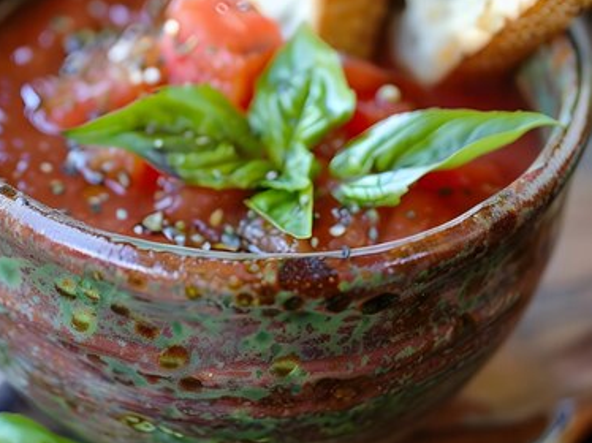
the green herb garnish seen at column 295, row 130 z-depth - 398 millimetres
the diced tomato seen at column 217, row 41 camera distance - 413 millimetres
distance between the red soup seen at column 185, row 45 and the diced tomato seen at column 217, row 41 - 9 millimetres
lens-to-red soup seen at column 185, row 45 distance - 419 millimetres
